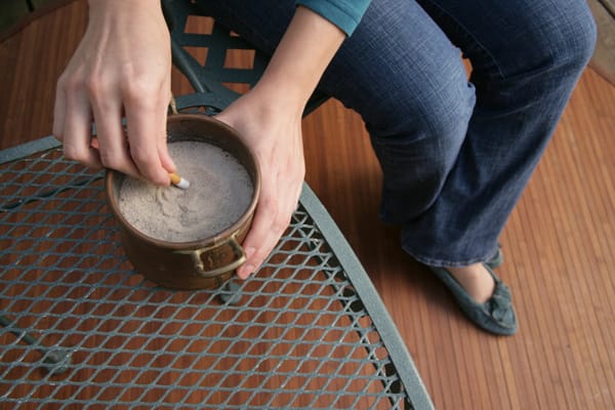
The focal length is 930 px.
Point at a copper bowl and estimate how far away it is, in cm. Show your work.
Location: (201, 251)
Edges: (172, 286), (215, 120)
Apparent size = sqrt((215 - 172)^2 + (286 - 120)^2) = 171 px
Real size ≈ 12.7 cm
Depth = focal length * real size / apparent size = 930 * 12.7 / 171 = 69.1 cm
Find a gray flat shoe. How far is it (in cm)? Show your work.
Location: (487, 311)
Edges: (428, 267), (518, 328)
Apparent size = sqrt((518 - 428)^2 + (328 - 267)^2) = 109 px
Real size ≈ 14.7 cm
Depth = focal length * real size / apparent size = 930 * 14.7 / 109 = 125.4 cm
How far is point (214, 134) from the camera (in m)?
0.71
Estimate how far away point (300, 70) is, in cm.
80.1
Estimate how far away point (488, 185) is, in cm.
111.2
